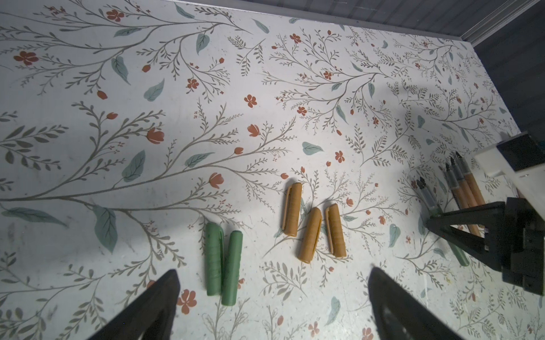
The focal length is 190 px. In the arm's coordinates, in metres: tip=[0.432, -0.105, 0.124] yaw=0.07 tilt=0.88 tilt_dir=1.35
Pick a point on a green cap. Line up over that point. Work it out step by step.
Green cap: pixel (230, 289)
Spot straight below the gripper: (240, 264)
Gap right in the picture ≈ -0.007 m
Gap up in the picture ≈ -0.020 m
Picture right, in the arm's axes = (cos(yaw), sin(yaw)) = (cos(0.07), sin(0.07)) = (0.998, 0.070)
Picture up, in the arm's axes = (-sin(yaw), cos(yaw)) = (-0.070, 0.998)
Move = gap right * picture right + gap up * picture up = -0.007 * (0.998, 0.070) + (-0.020) * (-0.070, 0.998) = (-0.006, -0.020) m
Target = tip + move = (0.432, -0.105) + (-0.006, -0.020) = (0.426, -0.125) m
Distance to move = sqrt((-0.006)^2 + (-0.020)^2) = 0.021 m
Lined up to begin with (within 0.02 m)? 0.021 >= 0.02, so no
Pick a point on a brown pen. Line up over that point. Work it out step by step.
Brown pen: pixel (462, 164)
Spot straight below the gripper: (240, 264)
Gap right in the picture ≈ 0.404 m
Gap up in the picture ≈ 0.144 m
Picture right, in the arm's axes = (cos(yaw), sin(yaw)) = (cos(0.07), sin(0.07)) = (0.998, 0.070)
Picture up, in the arm's axes = (-sin(yaw), cos(yaw)) = (-0.070, 0.998)
Move = gap right * picture right + gap up * picture up = 0.404 * (0.998, 0.070) + 0.144 * (-0.070, 0.998) = (0.393, 0.172) m
Target = tip + move = (0.432, -0.105) + (0.393, 0.172) = (0.825, 0.067) m
Distance to move = sqrt(0.393^2 + 0.172^2) = 0.429 m
Lined up to begin with (within 0.02 m)? 0.429 >= 0.02, so no
